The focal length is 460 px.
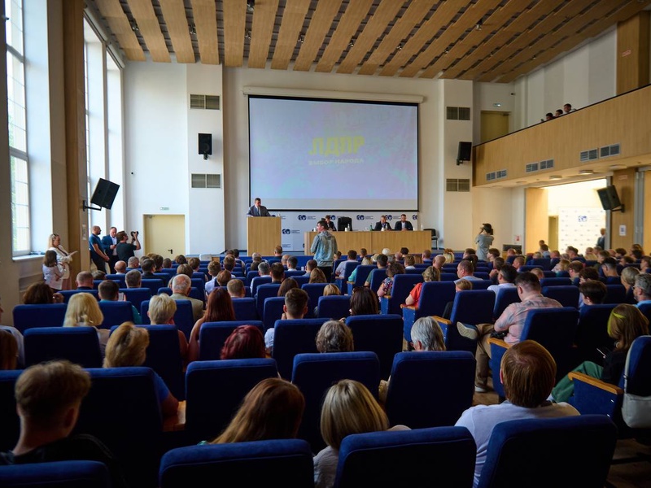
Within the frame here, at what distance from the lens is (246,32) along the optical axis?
12371mm

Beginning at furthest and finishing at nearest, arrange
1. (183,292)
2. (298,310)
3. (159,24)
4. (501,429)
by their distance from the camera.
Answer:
(159,24)
(183,292)
(298,310)
(501,429)

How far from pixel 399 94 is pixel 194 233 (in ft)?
27.1

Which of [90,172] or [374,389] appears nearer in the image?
[374,389]

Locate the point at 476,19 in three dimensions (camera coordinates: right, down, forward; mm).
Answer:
(3782, -5636, 11380)

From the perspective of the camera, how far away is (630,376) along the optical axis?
7.94ft

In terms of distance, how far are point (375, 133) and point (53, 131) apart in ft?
32.3

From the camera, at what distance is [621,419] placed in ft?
8.42

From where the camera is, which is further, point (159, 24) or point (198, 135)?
point (198, 135)

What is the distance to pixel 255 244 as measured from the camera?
11516 mm

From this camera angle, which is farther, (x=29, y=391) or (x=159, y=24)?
(x=159, y=24)

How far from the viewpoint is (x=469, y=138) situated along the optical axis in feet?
52.5

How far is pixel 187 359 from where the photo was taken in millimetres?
3243

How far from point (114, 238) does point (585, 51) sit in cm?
1433

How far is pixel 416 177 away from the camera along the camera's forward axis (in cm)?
1563

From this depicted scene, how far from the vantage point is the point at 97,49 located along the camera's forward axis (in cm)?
1183

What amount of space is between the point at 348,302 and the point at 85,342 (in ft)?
7.10

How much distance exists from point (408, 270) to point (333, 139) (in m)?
9.12

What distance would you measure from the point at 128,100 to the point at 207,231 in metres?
4.65

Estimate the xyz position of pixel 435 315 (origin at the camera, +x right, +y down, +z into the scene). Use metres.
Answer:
(1.23, 0.79, 5.08)

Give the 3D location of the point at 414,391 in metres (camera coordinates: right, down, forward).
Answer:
(0.45, 0.74, 2.29)

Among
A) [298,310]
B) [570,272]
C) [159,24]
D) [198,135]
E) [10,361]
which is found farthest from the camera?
[198,135]

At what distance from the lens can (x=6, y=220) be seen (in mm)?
6412
